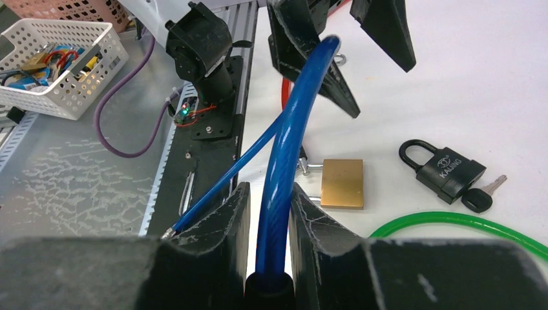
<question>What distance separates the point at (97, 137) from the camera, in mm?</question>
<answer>Looks like 512 mm.</answer>
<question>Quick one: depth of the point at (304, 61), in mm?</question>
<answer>228 mm.</answer>
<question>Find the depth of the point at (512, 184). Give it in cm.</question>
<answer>Around 31.5 cm.</answer>
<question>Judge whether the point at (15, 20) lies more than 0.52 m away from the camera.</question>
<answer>yes</answer>
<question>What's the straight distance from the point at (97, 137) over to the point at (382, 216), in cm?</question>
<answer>That's roughly 50.0 cm.</answer>
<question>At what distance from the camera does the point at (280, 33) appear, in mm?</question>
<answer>I'd say 195 mm.</answer>
